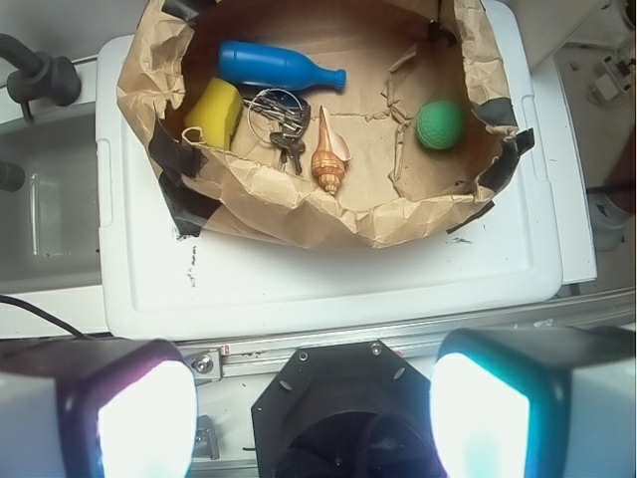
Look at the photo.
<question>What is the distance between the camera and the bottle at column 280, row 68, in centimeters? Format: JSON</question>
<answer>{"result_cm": 27.3}</answer>
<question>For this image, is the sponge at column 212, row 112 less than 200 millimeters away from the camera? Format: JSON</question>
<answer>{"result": false}</answer>
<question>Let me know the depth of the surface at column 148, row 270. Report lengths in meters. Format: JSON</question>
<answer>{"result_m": 0.287}</answer>
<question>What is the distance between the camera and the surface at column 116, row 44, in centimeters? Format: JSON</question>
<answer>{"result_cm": 30.1}</answer>
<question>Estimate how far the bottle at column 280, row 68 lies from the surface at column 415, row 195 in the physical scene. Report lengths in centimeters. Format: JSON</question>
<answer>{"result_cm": 15.9}</answer>
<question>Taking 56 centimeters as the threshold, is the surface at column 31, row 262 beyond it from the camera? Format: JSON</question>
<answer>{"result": false}</answer>
